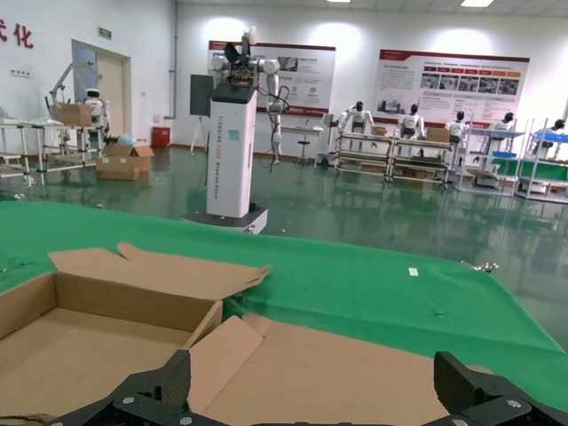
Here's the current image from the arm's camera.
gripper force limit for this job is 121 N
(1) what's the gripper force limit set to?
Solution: 121 N
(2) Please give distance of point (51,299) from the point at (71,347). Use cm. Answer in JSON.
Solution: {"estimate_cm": 10.9}
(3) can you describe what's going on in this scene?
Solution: it's a big indoor hall with a shiny floor, where several robots stand near racks and tables towards the back. up close there's an open cardboard box on a green cloth, with black gripper parts at the bottom edge. posters hang on the white far wall.
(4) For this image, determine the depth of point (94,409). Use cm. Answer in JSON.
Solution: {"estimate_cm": 10.8}
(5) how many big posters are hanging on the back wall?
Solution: two
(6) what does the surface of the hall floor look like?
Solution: it's smooth and glossy, with reflections showing in it.
